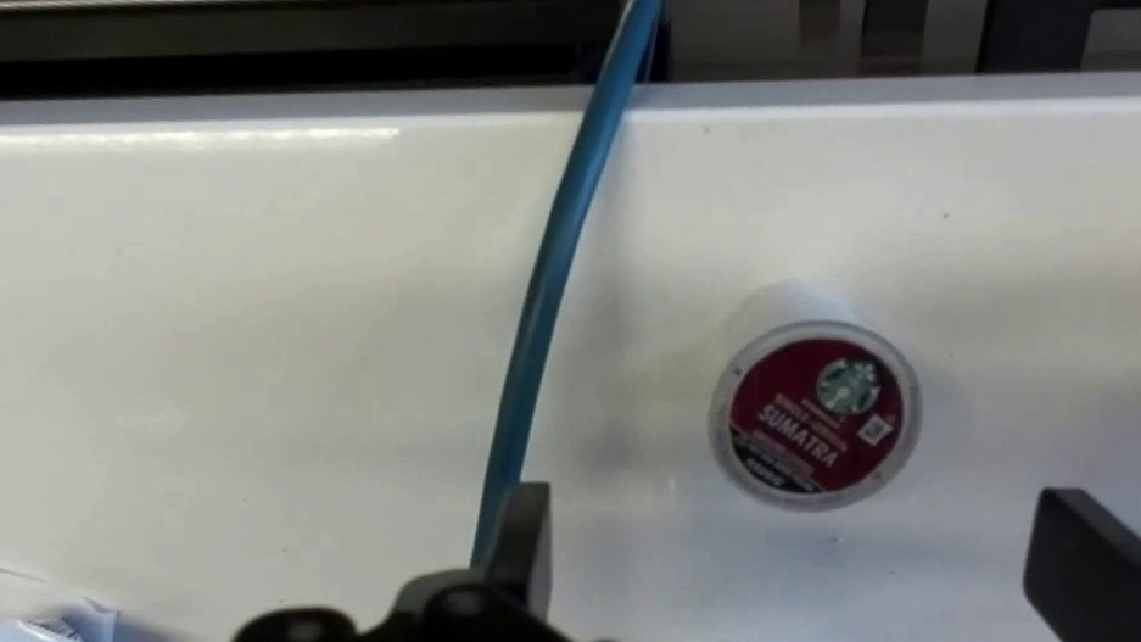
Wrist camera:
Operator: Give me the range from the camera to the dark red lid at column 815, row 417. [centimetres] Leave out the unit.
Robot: 20.6
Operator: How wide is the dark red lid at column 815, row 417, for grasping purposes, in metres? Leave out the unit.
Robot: 0.046
